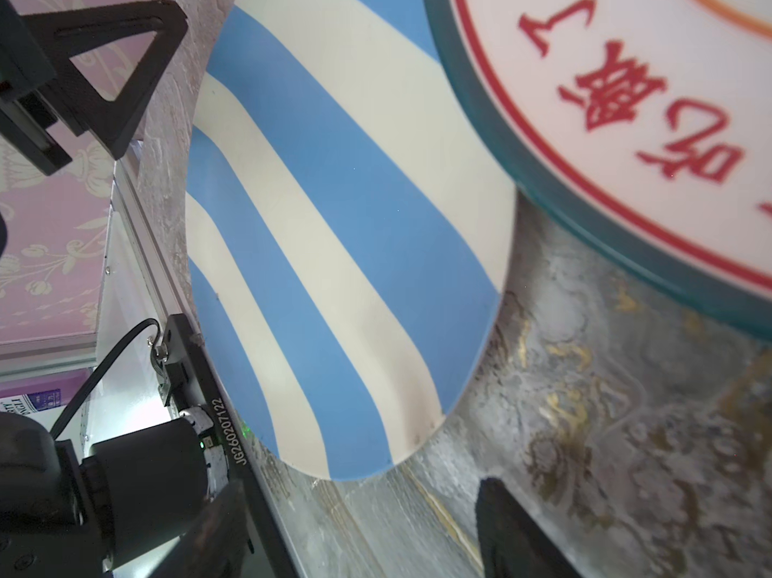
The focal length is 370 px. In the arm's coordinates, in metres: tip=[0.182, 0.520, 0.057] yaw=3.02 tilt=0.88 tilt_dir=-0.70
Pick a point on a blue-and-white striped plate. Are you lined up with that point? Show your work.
Blue-and-white striped plate: at (351, 196)
Spot straight below the gripper: (438, 450)
Gap right in the image ≈ -0.031 m
Gap up in the image ≈ 0.083 m
Image right, in the arm's axes = (cos(yaw), sin(yaw)) = (cos(3.02), sin(3.02)) = (-0.993, 0.121)
Image up, in the arm's axes = (-sin(yaw), cos(yaw)) = (-0.121, -0.993)
Move = gap right * image right + gap up * image up = -0.031 * (-0.993, 0.121) + 0.083 * (-0.121, -0.993) = (0.021, -0.086) m
Target = tip + move = (0.182, 0.520) + (0.021, -0.086) = (0.203, 0.434) m
Distance to move = sqrt(0.021^2 + (-0.086)^2) = 0.089 m
Lined up (within 0.02 m)? 0.089 >= 0.02, so no
